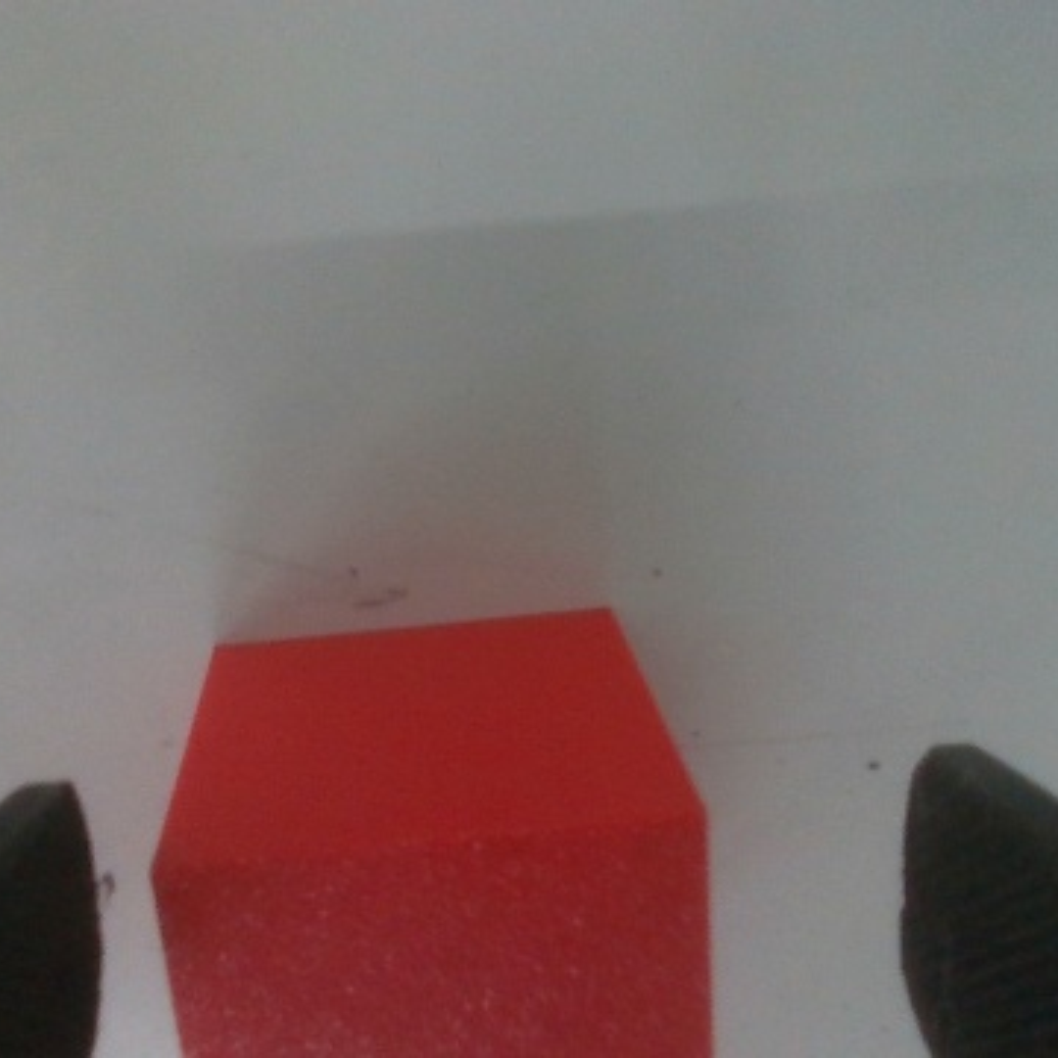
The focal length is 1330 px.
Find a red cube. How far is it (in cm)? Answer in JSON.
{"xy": [433, 853], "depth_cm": 12.0}
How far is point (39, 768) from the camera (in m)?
0.164
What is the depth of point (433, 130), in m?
0.148
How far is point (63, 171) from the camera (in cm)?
14.5
